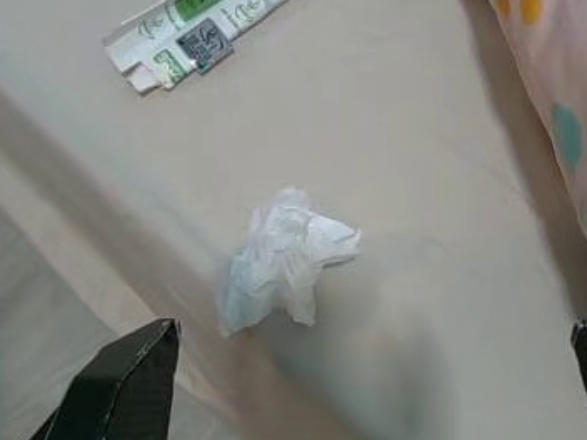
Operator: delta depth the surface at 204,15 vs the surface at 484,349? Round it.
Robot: Roughly 8 cm farther from the camera.
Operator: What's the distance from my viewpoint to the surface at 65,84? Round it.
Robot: Roughly 39 cm.
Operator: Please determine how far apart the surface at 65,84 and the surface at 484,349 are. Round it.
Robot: Estimated: 27 cm.
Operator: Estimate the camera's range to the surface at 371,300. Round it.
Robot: Close to 32 cm.
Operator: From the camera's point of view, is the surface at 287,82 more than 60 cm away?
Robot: Nope.
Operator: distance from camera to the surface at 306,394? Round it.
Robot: 32 cm.
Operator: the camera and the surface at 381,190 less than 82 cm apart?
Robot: Yep.
